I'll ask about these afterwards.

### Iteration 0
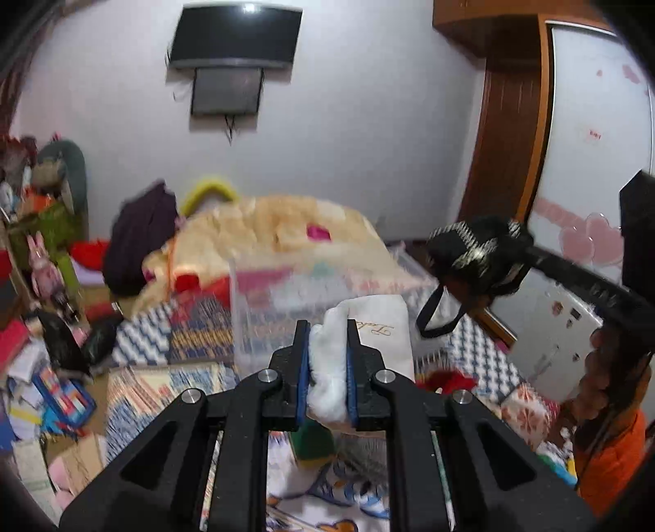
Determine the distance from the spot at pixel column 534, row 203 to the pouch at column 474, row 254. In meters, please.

~1.372 metres.

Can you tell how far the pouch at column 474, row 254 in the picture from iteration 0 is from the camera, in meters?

~0.164 metres.


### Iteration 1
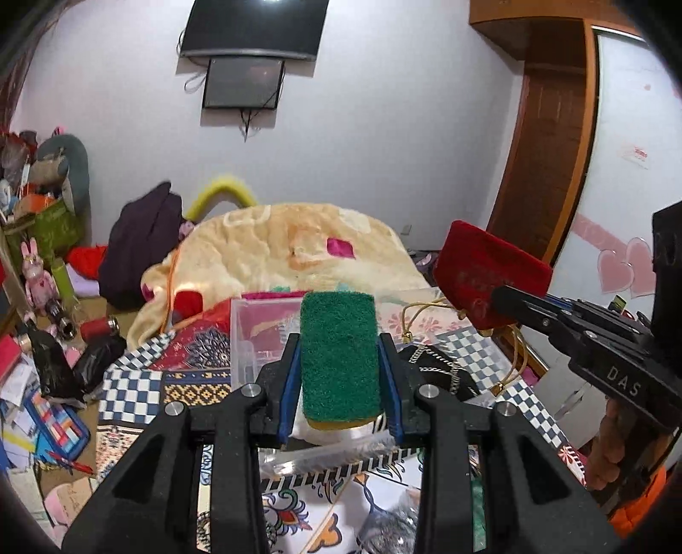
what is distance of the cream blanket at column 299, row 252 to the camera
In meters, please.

~0.708 metres.


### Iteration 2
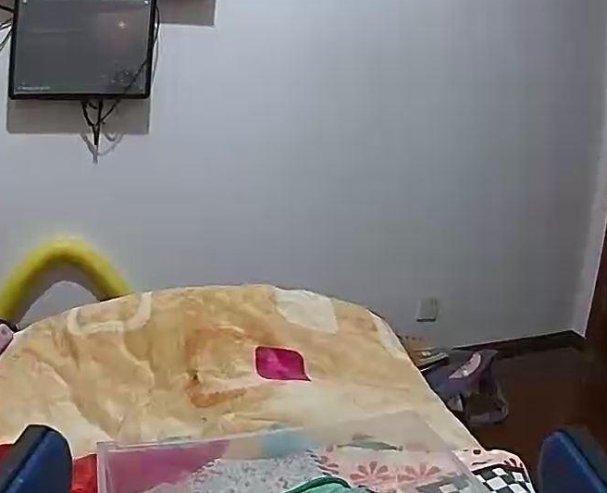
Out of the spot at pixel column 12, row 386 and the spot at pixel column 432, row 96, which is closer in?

The spot at pixel column 12, row 386.

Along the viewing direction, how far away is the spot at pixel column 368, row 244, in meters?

~1.944 metres.

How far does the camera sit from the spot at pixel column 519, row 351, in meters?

~2.347 metres.

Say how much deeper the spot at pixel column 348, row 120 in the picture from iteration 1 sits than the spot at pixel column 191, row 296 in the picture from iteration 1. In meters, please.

~0.840 metres.

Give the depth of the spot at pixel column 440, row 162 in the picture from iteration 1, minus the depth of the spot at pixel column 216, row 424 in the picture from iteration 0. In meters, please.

1.653 metres.

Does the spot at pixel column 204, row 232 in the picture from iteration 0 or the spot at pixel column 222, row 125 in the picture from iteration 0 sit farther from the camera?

The spot at pixel column 222, row 125 in the picture from iteration 0.

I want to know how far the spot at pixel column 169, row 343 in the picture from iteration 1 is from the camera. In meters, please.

~0.343 metres.

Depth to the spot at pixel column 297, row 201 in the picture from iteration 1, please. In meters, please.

~1.540 metres.

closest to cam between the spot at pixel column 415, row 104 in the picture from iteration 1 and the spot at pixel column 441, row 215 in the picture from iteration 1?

The spot at pixel column 415, row 104 in the picture from iteration 1.

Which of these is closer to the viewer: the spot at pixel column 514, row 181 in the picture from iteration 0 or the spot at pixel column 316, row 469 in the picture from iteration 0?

The spot at pixel column 316, row 469 in the picture from iteration 0.

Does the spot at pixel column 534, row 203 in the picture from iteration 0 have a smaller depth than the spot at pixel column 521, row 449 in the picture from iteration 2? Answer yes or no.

Yes.

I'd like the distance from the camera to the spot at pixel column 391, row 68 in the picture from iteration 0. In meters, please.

~1.367 metres.

